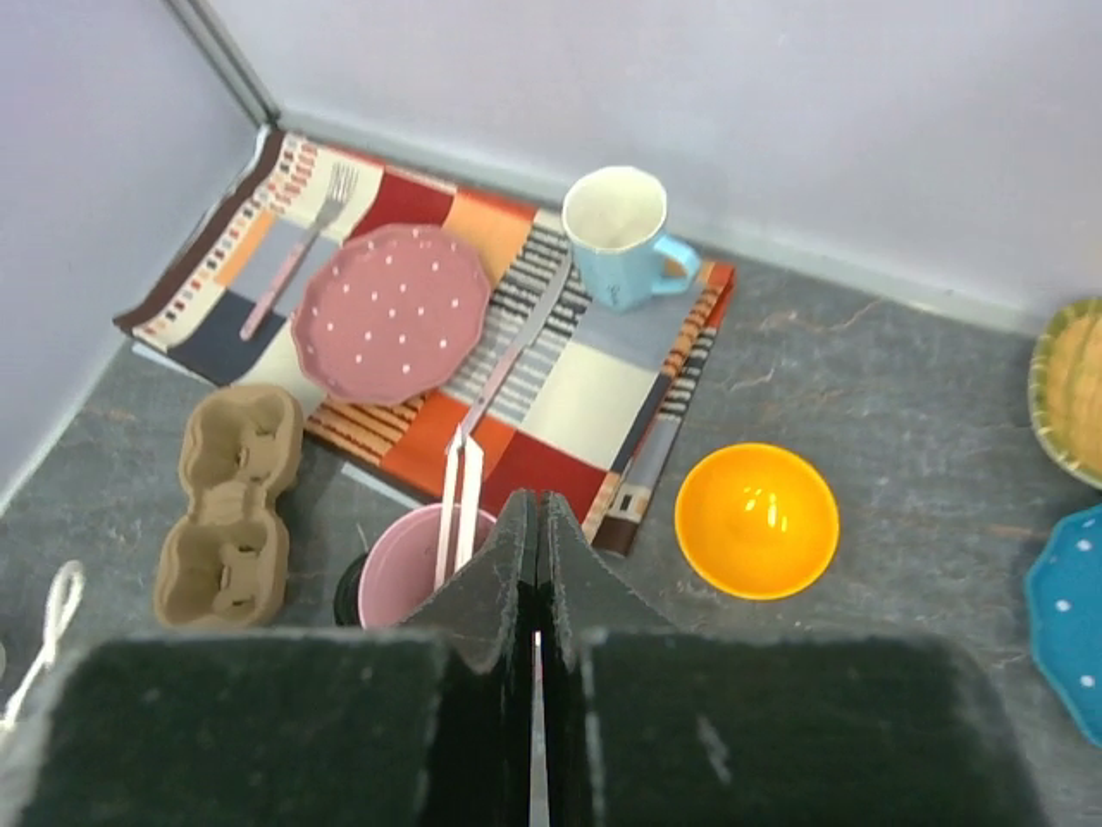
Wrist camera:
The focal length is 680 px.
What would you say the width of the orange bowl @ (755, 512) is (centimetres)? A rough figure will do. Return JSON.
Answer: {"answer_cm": 11}
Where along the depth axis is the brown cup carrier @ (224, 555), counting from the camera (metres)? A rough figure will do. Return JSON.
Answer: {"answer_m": 0.58}
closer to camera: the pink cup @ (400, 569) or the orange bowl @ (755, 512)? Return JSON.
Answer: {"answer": "pink cup"}
